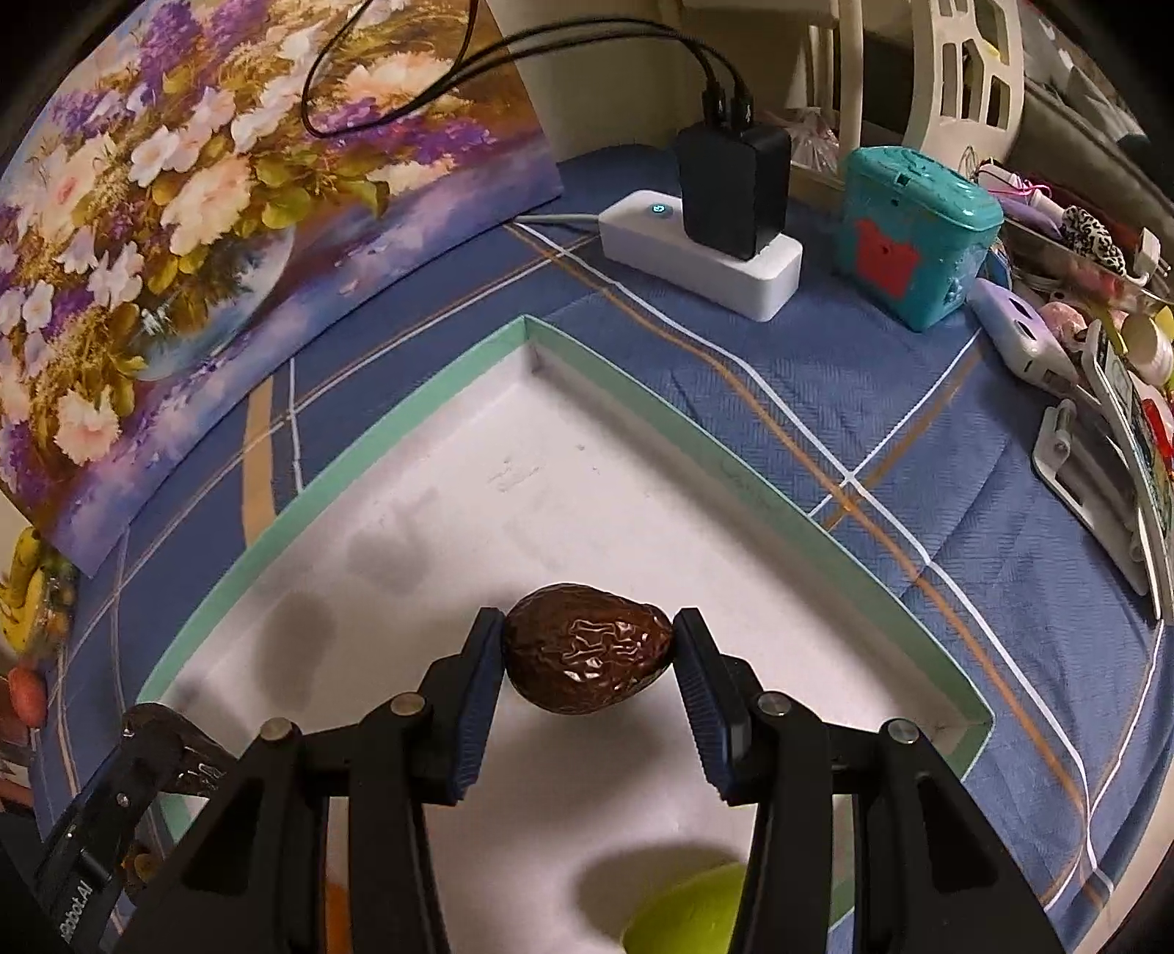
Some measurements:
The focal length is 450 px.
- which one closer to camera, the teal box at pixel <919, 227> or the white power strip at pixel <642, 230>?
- The teal box is closer to the camera.
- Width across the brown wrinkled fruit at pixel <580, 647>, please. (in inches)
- Something like 1.6in.
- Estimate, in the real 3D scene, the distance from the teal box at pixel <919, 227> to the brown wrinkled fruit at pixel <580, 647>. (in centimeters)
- Roughly 23.5cm in a straight line.
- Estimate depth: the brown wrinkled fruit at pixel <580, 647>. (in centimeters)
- I'd say 10.2cm.
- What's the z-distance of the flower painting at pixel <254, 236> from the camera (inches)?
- Its depth is about 8.1in.
